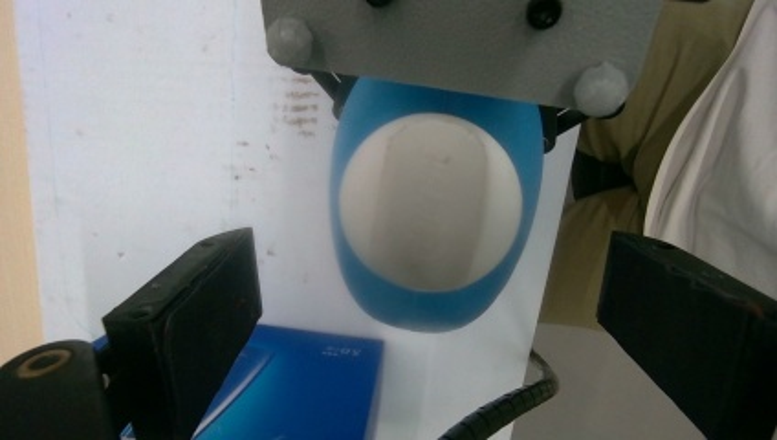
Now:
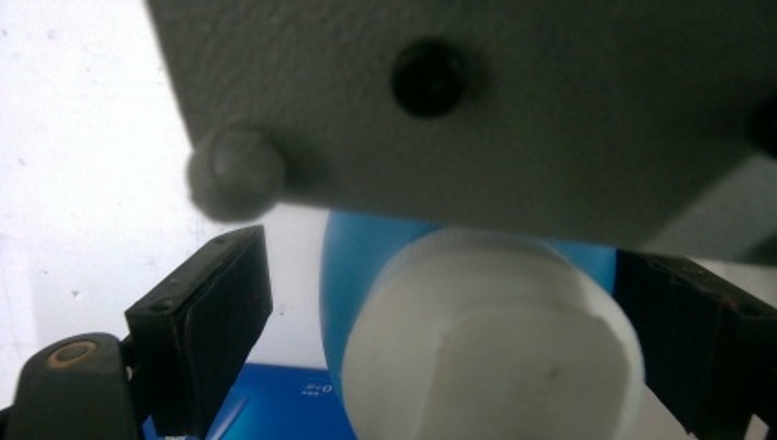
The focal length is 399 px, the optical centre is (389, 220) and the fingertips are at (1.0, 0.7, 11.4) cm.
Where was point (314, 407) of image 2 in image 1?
[334, 367]
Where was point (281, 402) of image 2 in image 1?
[302, 360]
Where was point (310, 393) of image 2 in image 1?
[330, 353]
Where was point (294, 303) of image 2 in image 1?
[315, 270]
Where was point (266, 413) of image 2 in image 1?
[290, 370]
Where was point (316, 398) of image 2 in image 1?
[335, 358]
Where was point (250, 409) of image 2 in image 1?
[274, 365]
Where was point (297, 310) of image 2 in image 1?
[319, 276]
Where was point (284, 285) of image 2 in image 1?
[308, 253]
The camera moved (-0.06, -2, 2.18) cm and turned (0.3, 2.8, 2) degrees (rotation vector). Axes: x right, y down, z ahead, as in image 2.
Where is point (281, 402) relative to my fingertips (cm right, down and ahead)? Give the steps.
In image 1: (302, 360)
Lens distortion: small
Without the rotation = (302, 360) rotated by (-0.3, -2.8, -2) degrees = (286, 367)
Parallax in y = 367 − 402 = -35 px
Pixels from centre = 367 − 220 = 147 px
Depth = (focal length × move down − pixels from centre × move ahead) / parallax = (399 × (-2) − 147 × 2.18) / (-35) = (-798 − 320.46) / (-35) = -1118.46 / (-35) = 32.0 cm
Right of the camera = (x − centre x) × depth / focal length = (281 − 389) × 32.0 / 399 = -8.7 cm
Down from the camera = (y − centre y) × depth / focal length = (402 − 220) × 32.0 / 399 = 14.6 cm
Offset = (right, down, depth) − fingertips = (-8.7, 14.6, 32.0) − (1.0, 0.7, 11.4) = (-9.7, 13.9, 20.6) cm
Would closing now pinch that exact spot? no
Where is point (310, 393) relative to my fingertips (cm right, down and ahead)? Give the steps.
In image 1: (330, 353)
Lens distortion: small
Without the rotation = (330, 353) rotated by (-0.3, -2.8, -2) degrees = (315, 359)
Parallax in y = 359 − 393 = -34 px
Pixels from centre = 359 − 220 = 139 px
Depth = (focal length × move down − pixels from centre × move ahead) / parallax = (399 × (-2) − 139 × 2.18) / (-34) = (-798 − 303.02) / (-34) = -1101.02 / (-34) = 32.4 cm
Right of the camera = (x − centre x) × depth / focal length = (310 − 389) × 32.4 / 399 = -6.4 cm
Down from the camera = (y − centre y) × depth / focal length = (393 − 220) × 32.4 / 399 = 14.0 cm
Offset = (right, down, depth) − fingertips = (-6.4, 14.0, 32.4) − (1.0, 0.7, 11.4) = (-7.4, 13.3, 21.0) cm
Would closing now pinch that exact spot? no
